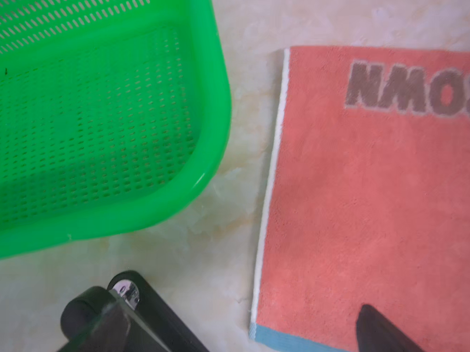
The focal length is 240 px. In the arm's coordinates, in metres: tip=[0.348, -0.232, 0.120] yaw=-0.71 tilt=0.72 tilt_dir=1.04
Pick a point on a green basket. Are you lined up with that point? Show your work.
Green basket: at (68, 92)
Going straight down, the gripper lands at: (257, 278)
Offset right in the image ~ -0.206 m
Offset up in the image ~ 0.183 m
Image right, in the arm's axes = (cos(yaw), sin(yaw)) = (cos(-0.71), sin(-0.71)) = (0.758, -0.652)
Image up, in the arm's axes = (-sin(yaw), cos(yaw)) = (0.652, 0.758)
Move = offset right * image right + offset up * image up = -0.206 * (0.758, -0.652) + 0.183 * (0.652, 0.758) = (-0.037, 0.273) m
Target = tip + move = (0.348, -0.232) + (-0.037, 0.273) = (0.311, 0.041) m
Distance to move = sqrt((-0.037)**2 + 0.273**2) = 0.275 m
Lined up (within 0.02 m)? 0.275 >= 0.02, so no
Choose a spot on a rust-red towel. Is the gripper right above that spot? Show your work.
Rust-red towel: at (425, 206)
Going straight down, the gripper lands at: (257, 278)
Offset right in the image ~ 0.137 m
Offset up in the image ~ 0.053 m
Image right, in the arm's axes = (cos(yaw), sin(yaw)) = (cos(-0.71), sin(-0.71)) = (0.758, -0.652)
Image up, in the arm's axes = (-sin(yaw), cos(yaw)) = (0.652, 0.758)
Move = offset right * image right + offset up * image up = 0.137 * (0.758, -0.652) + 0.053 * (0.652, 0.758) = (0.138, -0.049) m
Target = tip + move = (0.348, -0.232) + (0.138, -0.049) = (0.486, -0.281) m
Distance to move = sqrt(0.138**2 + (-0.049)**2) = 0.146 m
Lined up (within 0.02 m)? 0.146 >= 0.02, so no
